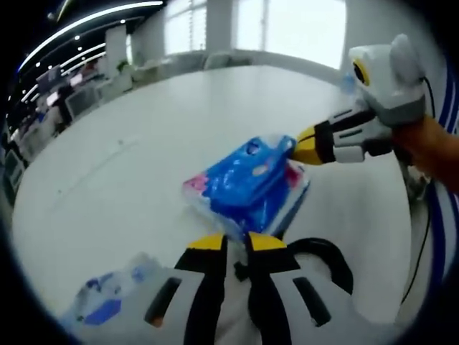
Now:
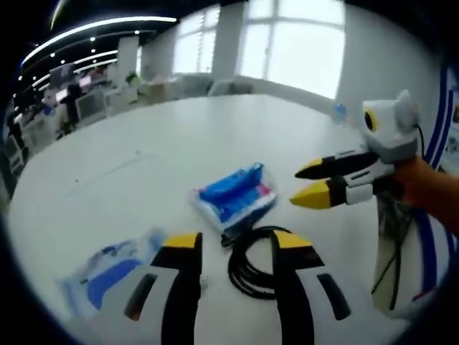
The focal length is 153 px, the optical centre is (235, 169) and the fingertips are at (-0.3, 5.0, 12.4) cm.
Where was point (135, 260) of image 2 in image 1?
[121, 300]
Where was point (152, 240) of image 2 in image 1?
[136, 274]
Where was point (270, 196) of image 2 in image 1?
[302, 185]
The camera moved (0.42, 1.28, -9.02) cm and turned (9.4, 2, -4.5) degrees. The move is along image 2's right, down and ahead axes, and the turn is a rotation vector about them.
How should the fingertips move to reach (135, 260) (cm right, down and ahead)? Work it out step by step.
Same point in image 1: (121, 300)
Lens distortion: too large to triangulate
Estimated depth ≈ 13.7 cm
Right of the camera ≈ -12.8 cm
Down from the camera ≈ 11.6 cm
Offset = (right, down, depth) - fingertips = (-12.8, 11.6, 13.7) - (-0.3, 5.0, 12.4) = (-12.5, 6.6, 1.3) cm
Is that point where the fingertips would close? no
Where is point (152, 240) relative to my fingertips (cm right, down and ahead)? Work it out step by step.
Same point in image 1: (136, 274)
Lens distortion: too large to triangulate
Estimated depth ≈ 16.6 cm
Right of the camera ≈ -11.1 cm
Down from the camera ≈ 9.5 cm
Offset = (right, down, depth) - fingertips = (-11.1, 9.5, 16.6) - (-0.3, 5.0, 12.4) = (-10.8, 4.5, 4.2) cm
Is that point where the fingertips would close? no
